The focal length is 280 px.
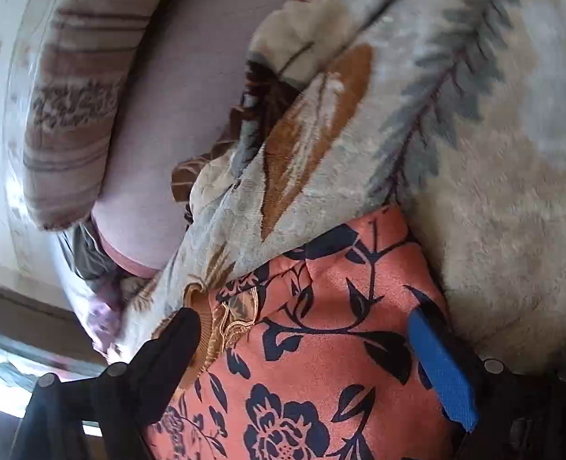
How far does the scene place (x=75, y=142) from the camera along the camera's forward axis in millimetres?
279

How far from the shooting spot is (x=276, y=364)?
0.135 m

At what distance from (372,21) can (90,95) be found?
0.304 metres

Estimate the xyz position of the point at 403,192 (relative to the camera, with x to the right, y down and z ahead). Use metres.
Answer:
(0.057, -0.018, 0.124)

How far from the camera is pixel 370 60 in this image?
175 millimetres

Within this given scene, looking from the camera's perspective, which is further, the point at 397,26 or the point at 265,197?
the point at 265,197

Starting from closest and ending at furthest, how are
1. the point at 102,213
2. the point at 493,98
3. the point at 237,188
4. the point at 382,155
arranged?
1. the point at 493,98
2. the point at 382,155
3. the point at 237,188
4. the point at 102,213

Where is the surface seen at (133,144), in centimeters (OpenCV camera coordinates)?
(-20.9, -11.8, 34.1)

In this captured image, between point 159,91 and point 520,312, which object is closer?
point 520,312

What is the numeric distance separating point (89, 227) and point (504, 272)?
2.096 feet

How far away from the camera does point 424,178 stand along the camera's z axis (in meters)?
0.116

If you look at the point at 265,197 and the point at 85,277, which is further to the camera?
the point at 85,277

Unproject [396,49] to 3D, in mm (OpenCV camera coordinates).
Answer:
(76, -125, 154)

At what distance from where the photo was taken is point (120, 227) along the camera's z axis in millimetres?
450

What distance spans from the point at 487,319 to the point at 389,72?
0.512ft

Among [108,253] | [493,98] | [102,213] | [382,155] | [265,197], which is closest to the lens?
[493,98]

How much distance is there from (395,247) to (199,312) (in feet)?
0.639

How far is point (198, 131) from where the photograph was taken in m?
0.311

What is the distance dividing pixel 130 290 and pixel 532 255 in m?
0.660

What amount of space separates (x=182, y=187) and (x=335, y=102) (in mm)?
239

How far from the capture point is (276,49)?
20.4cm

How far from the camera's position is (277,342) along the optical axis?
0.460 ft

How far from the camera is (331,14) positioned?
18.3 centimetres
